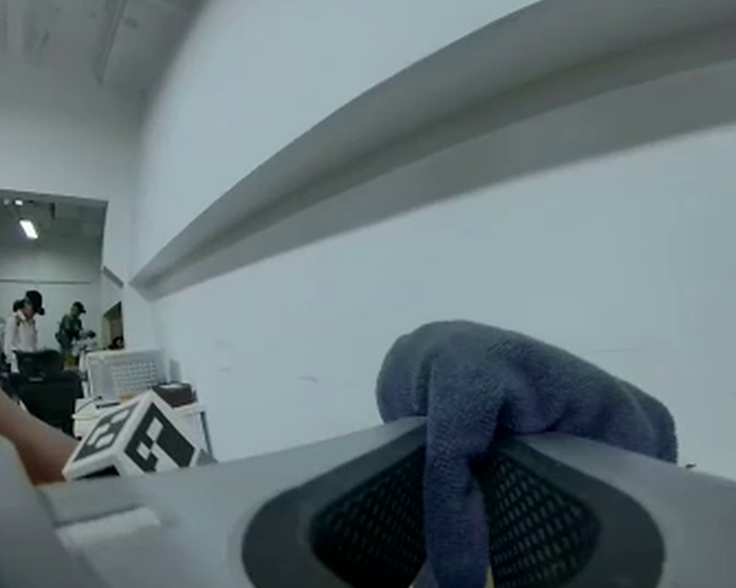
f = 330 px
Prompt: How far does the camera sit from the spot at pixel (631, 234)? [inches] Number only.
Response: 13.1

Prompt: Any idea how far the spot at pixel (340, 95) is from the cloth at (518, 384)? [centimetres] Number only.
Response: 54.8

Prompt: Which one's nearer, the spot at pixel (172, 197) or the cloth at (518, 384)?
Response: cloth at (518, 384)

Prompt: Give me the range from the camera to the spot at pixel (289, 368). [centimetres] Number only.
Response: 97.1

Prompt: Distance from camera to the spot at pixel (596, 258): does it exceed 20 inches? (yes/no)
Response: No.

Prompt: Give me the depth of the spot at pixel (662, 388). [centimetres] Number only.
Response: 31.5

